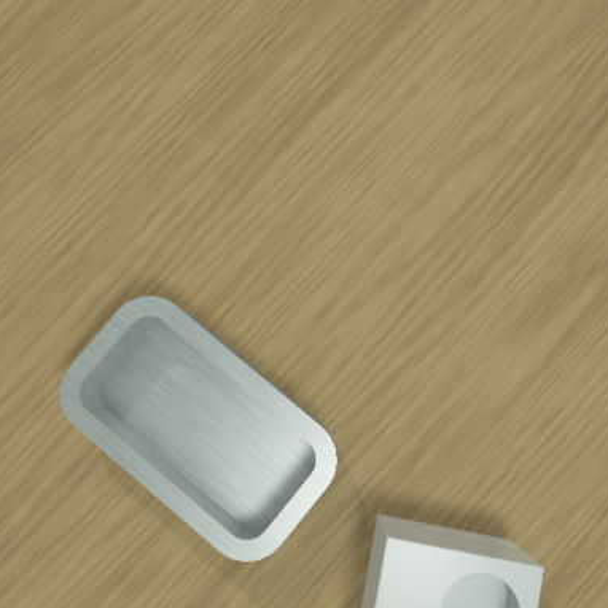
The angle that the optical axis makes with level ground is 83°.
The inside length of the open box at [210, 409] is 0.105m.
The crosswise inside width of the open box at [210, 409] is 0.052m.
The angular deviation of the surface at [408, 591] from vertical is 90°.
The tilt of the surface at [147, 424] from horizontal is 0°.
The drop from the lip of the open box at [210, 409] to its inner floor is 0.028m.
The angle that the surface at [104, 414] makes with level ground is 87°.
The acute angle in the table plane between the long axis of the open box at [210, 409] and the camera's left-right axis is 40°.
